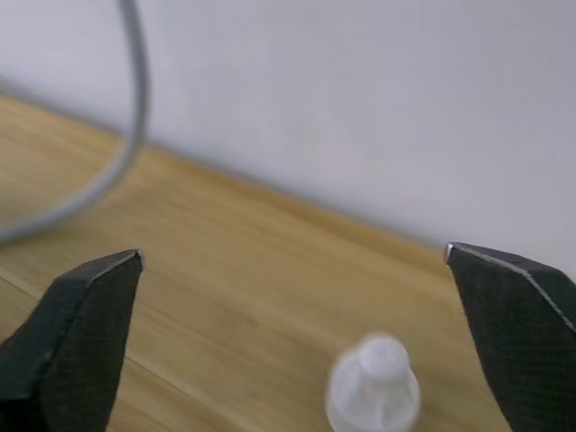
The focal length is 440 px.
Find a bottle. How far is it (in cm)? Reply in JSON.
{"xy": [373, 401], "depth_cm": 14.1}
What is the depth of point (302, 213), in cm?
22.4
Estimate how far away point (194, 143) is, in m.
0.25
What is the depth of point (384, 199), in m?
0.20
